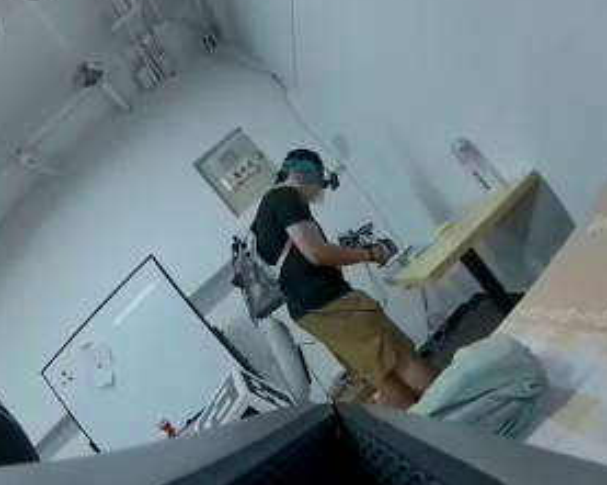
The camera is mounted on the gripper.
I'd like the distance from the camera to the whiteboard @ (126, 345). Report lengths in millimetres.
The depth is 1864 mm.
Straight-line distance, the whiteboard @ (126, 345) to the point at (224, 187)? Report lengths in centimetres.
roughly 128.7 cm
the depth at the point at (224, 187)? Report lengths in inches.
The point at (224, 187) sits about 97.2 in away.
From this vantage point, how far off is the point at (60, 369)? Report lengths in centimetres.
186.4 cm, roughly.
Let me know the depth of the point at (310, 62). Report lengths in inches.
Somewhere near 73.7 in.
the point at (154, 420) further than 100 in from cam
nope
